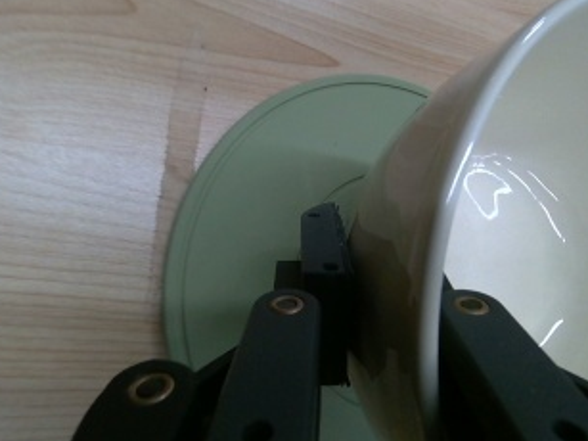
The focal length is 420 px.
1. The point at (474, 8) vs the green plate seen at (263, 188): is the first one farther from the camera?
yes
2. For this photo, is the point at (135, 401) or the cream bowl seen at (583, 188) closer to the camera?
the point at (135, 401)
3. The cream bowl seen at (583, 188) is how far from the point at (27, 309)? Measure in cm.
about 19.4 cm
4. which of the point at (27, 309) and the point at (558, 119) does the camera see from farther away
the point at (558, 119)
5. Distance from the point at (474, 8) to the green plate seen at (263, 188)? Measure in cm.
about 13.9 cm
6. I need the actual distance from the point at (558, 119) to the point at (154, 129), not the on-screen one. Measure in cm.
about 13.5 cm
